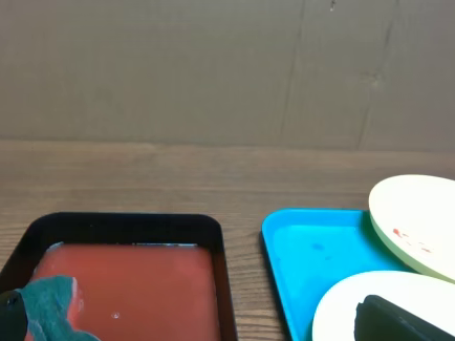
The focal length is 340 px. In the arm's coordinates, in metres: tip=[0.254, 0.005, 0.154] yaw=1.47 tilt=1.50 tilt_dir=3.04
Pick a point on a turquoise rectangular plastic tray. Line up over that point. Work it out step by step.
Turquoise rectangular plastic tray: pixel (324, 247)
Going straight down, the gripper lands: below the image
Gap right in the image ≈ 0.153 m
Gap up in the image ≈ 0.226 m
Image right, in the arm's axes = (cos(yaw), sin(yaw)) = (cos(1.47), sin(1.47)) = (0.101, 0.995)
Image up, in the arm's axes = (-sin(yaw), cos(yaw)) = (-0.995, 0.101)
Move = gap right × image right + gap up × image up = 0.153 × (0.101, 0.995) + 0.226 × (-0.995, 0.101) = (-0.209, 0.175) m
Goal = tip + move = (0.254, 0.005) + (-0.209, 0.175) = (0.045, 0.180) m
Length of the move = √((-0.209)² + 0.175²) = 0.273 m
Lined up already (within 0.02 m)? 0.273 ≥ 0.02, so no
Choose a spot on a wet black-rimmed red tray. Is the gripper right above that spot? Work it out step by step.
Wet black-rimmed red tray: pixel (101, 229)
Going straight down, the gripper lands: below the image
Gap right in the image ≈ -0.088 m
Gap up in the image ≈ 0.222 m
Image right, in the arm's axes = (cos(yaw), sin(yaw)) = (cos(1.47), sin(1.47)) = (0.101, 0.995)
Image up, in the arm's axes = (-sin(yaw), cos(yaw)) = (-0.995, 0.101)
Move = gap right × image right + gap up × image up = -0.088 × (0.101, 0.995) + 0.222 × (-0.995, 0.101) = (-0.230, -0.065) m
Goal = tip + move = (0.254, 0.005) + (-0.230, -0.065) = (0.024, -0.060) m
Length of the move = √((-0.230)² + (-0.065)²) = 0.239 m
Lined up (within 0.02 m)? 0.239 ≥ 0.02, so no
